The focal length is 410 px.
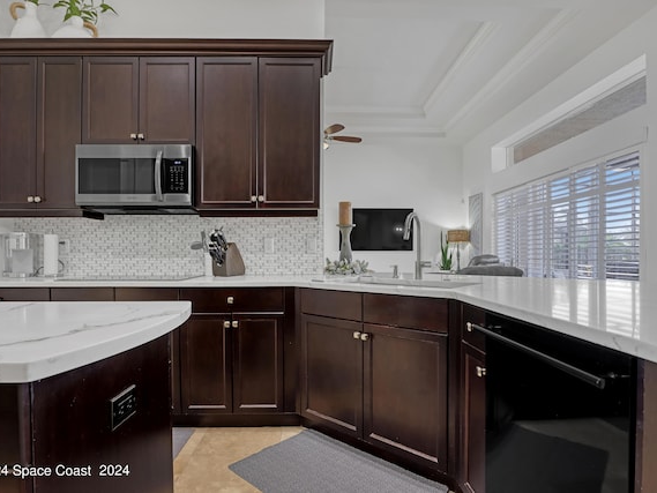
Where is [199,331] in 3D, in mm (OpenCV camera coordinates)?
(-779, 516, 2478)

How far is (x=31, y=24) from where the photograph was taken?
9.26 feet

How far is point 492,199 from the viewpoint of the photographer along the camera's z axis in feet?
20.5

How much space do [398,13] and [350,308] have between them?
2643 mm

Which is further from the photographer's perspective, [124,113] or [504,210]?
[504,210]

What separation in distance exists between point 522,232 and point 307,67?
4037 millimetres

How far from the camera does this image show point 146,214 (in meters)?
3.03

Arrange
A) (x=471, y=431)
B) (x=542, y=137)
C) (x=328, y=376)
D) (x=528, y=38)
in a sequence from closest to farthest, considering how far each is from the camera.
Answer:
(x=471, y=431) < (x=328, y=376) < (x=528, y=38) < (x=542, y=137)

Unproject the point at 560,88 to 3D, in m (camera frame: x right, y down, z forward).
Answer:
(2.55, -1.73, 4.43)

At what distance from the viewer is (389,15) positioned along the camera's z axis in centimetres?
344

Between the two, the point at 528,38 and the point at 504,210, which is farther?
the point at 504,210

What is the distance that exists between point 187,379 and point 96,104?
1.91 metres

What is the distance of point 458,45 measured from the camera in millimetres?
4431

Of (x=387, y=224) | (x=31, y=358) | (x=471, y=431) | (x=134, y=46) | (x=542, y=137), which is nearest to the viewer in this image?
(x=31, y=358)

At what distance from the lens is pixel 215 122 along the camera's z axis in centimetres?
276

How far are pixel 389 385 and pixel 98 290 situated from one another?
5.93ft

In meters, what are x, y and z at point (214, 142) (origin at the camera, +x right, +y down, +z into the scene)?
(-0.77, -0.70, 2.76)

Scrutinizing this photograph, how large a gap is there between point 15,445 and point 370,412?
5.55 ft

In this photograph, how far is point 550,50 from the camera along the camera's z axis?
3.93 metres

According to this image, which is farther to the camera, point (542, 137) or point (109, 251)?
point (542, 137)

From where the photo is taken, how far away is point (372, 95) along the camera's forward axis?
5837mm

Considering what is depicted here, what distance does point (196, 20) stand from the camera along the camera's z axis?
9.93 ft

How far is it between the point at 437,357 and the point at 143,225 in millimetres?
2334
